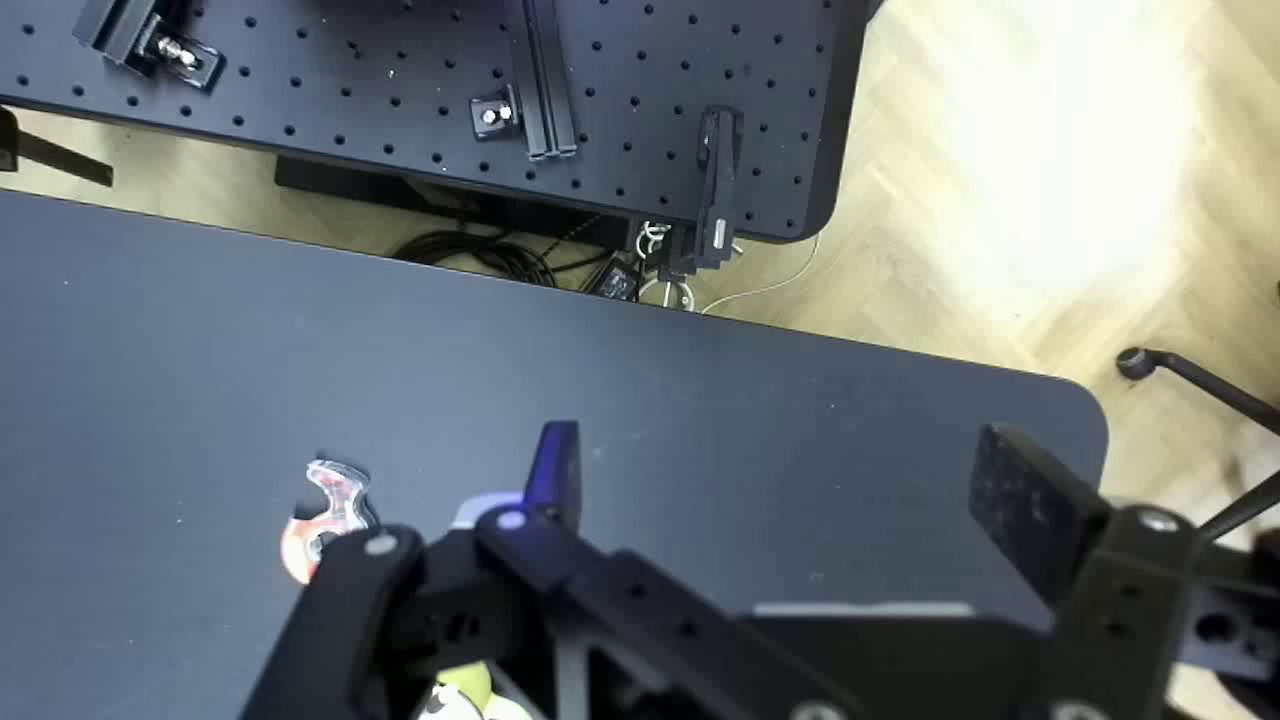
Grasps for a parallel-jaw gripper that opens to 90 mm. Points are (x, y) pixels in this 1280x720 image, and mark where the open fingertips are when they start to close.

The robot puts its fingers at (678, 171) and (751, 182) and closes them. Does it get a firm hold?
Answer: Yes

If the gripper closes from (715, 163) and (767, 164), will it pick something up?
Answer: No

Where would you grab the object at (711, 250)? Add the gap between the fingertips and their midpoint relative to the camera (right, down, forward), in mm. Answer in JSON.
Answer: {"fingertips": [[684, 185], [741, 190]], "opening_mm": 40, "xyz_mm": [48, -121, 506]}

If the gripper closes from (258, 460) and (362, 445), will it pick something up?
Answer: No

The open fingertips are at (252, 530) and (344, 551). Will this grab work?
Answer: Yes

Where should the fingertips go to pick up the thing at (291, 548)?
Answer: [[276, 559], [370, 476]]

